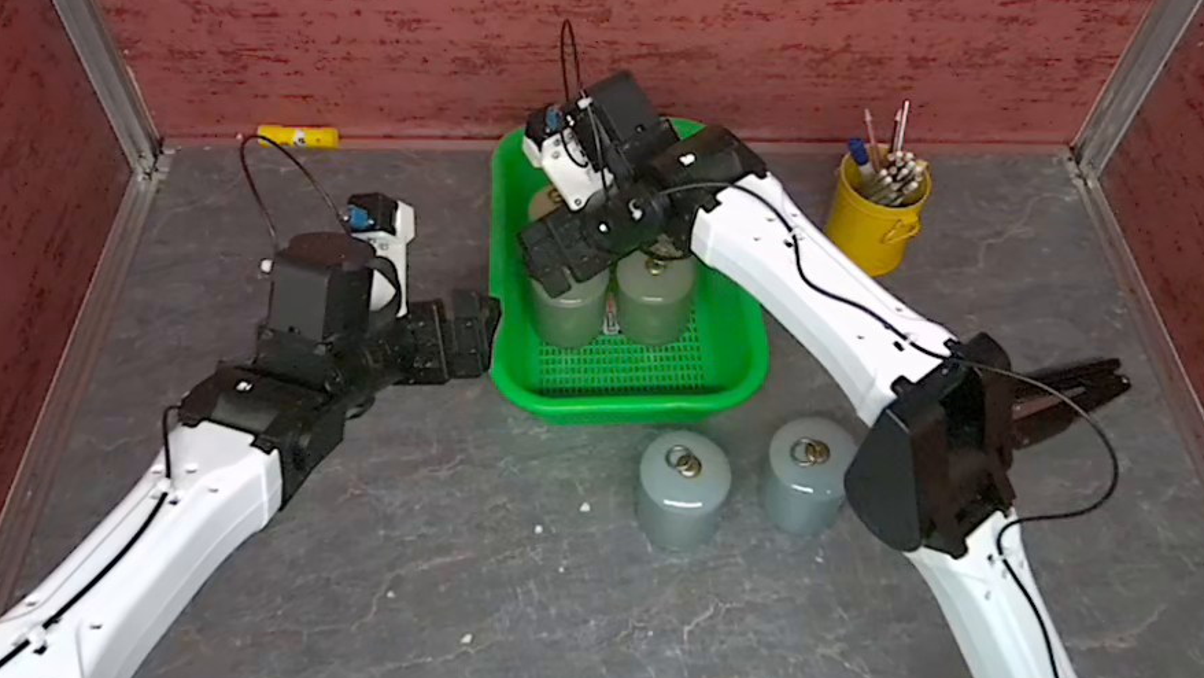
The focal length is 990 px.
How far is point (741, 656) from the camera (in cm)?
85.4
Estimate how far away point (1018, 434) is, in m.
0.967
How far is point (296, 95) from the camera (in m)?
1.216
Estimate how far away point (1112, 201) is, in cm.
125.3
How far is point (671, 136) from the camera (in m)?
0.752
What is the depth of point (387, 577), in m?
0.895
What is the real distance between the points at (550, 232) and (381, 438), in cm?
29.9
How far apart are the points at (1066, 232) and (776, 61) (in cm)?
39.8
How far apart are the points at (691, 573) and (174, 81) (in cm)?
82.3
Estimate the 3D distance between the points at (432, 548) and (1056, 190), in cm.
84.7
